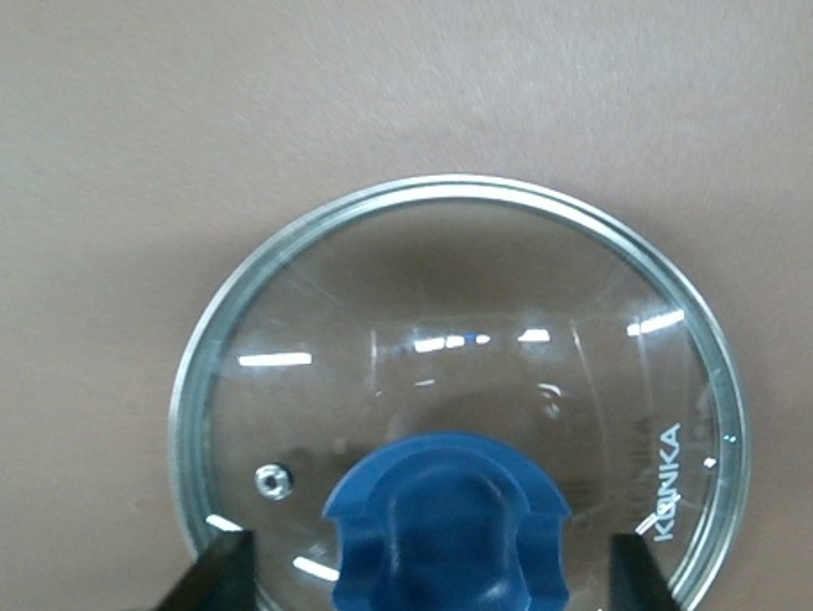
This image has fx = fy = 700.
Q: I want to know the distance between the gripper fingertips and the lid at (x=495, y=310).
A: Roughly 7.0 cm
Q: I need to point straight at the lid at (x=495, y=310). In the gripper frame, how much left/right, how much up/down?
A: Right by 1.5 cm, then up by 5.4 cm
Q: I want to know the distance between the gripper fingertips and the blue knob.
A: Roughly 1.0 cm
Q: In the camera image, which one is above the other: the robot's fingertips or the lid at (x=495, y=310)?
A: The lid at (x=495, y=310)
